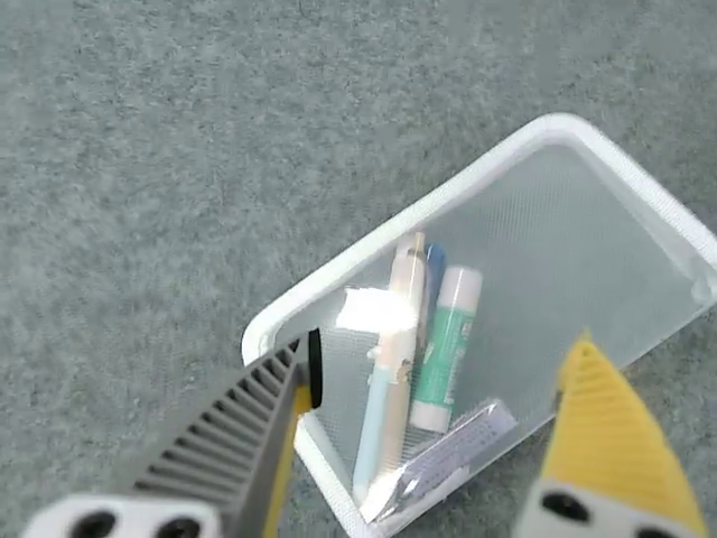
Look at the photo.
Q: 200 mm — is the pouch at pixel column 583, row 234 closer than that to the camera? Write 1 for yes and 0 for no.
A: 0
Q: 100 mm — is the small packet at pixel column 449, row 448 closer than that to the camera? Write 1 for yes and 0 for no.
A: 0
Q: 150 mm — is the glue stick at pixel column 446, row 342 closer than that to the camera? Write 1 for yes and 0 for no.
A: 0
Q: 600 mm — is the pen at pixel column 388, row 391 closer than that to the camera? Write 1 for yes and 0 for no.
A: 1
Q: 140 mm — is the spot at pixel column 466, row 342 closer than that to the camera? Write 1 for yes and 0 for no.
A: 0
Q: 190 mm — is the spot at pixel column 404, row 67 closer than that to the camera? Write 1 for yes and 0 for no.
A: 0
